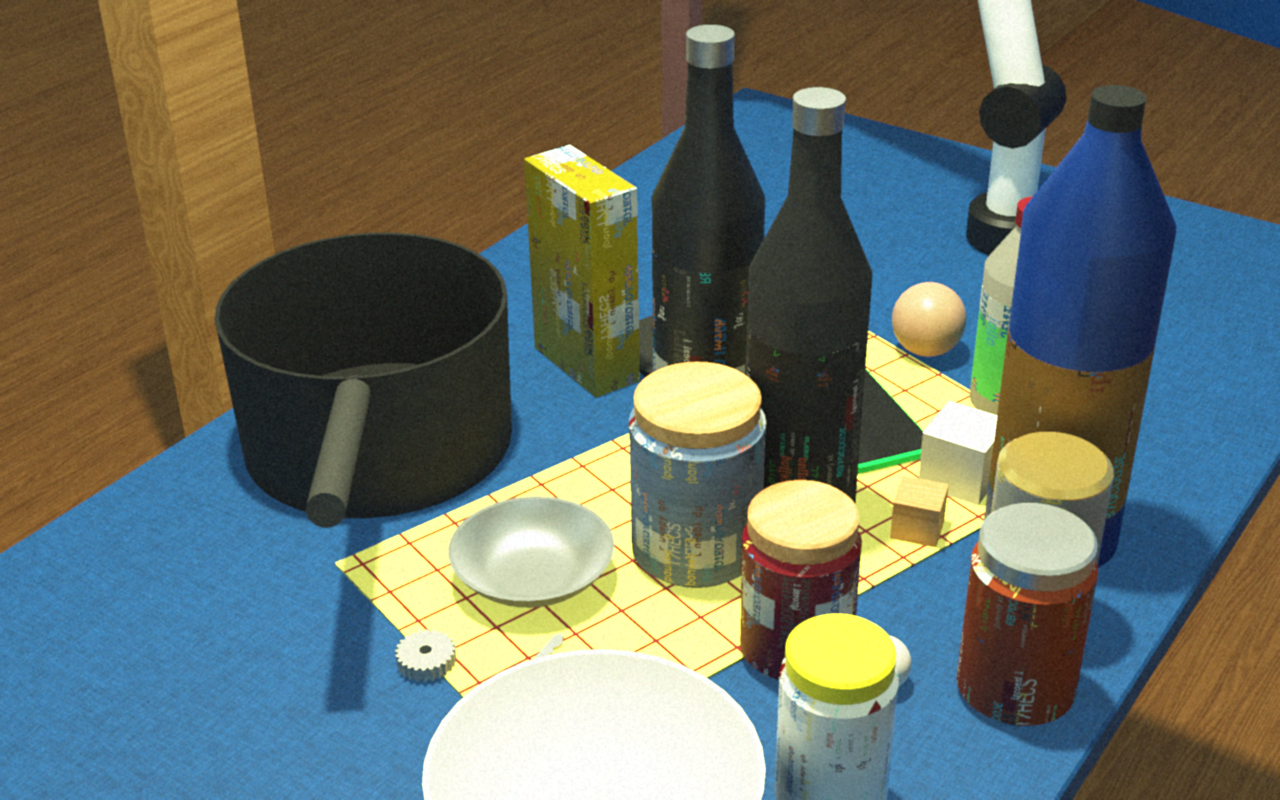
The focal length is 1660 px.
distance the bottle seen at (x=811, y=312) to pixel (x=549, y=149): 281.8 cm
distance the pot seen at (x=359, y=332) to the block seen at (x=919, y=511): 45.6 cm
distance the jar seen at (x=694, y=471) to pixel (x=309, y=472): 27.8 cm
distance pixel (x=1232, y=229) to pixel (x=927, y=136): 31.2 cm
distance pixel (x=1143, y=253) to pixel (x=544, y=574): 41.8 cm
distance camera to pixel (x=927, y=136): 163.1 cm
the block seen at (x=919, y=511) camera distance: 108.3 cm
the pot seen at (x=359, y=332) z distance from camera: 127.1 cm
